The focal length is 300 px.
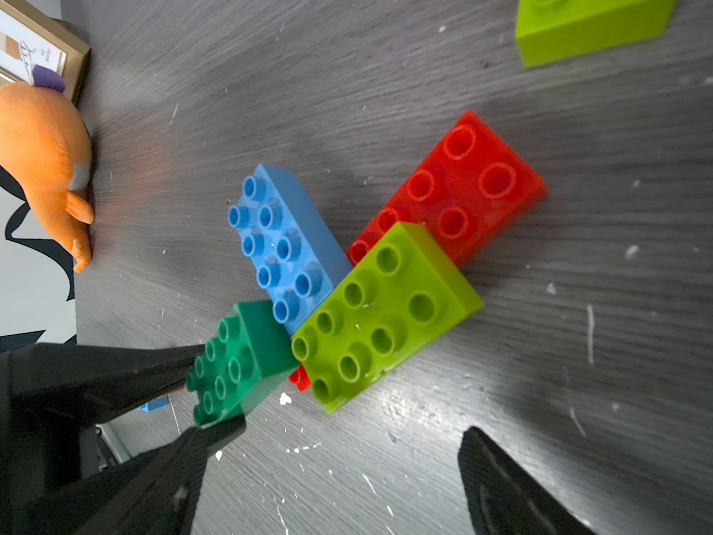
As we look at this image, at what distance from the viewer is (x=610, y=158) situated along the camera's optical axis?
92 millimetres

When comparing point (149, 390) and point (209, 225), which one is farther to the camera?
point (209, 225)

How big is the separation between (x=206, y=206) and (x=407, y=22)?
181mm

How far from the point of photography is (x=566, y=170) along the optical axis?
0.098m

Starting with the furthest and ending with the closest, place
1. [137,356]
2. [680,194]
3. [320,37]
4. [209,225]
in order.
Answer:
[209,225], [320,37], [137,356], [680,194]

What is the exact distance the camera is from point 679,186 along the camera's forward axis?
0.085 metres

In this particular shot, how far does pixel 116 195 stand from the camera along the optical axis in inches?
14.55

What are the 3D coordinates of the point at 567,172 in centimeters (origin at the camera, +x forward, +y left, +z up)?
(9.8, -6.5, 2.7)

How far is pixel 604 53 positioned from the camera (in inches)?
3.62

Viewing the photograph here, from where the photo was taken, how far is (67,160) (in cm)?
36.9

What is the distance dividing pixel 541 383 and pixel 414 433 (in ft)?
0.185

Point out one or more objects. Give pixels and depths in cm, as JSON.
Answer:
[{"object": "orange plush", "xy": [41, 153], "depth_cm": 35.1}]

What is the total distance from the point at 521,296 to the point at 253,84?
0.619 ft

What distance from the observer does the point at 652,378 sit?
0.293 feet

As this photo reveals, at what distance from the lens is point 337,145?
151mm

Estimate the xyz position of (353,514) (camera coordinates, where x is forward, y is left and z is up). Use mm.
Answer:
(156, 2, -120)

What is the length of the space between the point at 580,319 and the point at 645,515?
2.09 inches

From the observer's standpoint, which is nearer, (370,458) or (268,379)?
(268,379)
